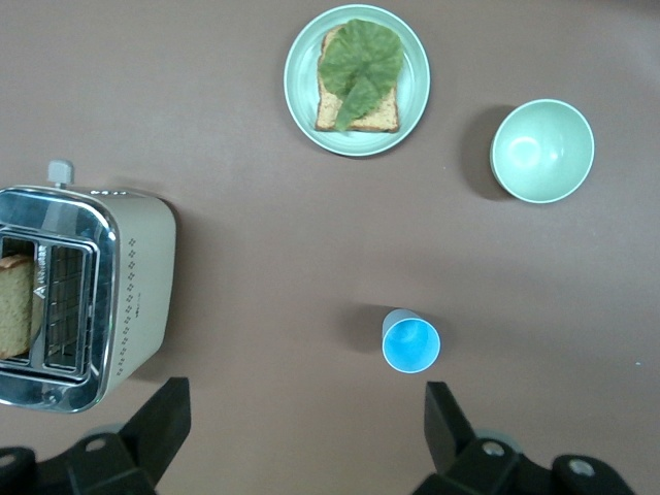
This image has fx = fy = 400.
Taking x to grow rightward, would the offset dx = x_object - x_centre for the green bowl near 541,150 be positive or negative? Format: JSON Answer: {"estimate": "positive"}
Of right or left, which half of the picture contains the green bowl near 541,150? Format: JSON Answer: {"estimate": "right"}
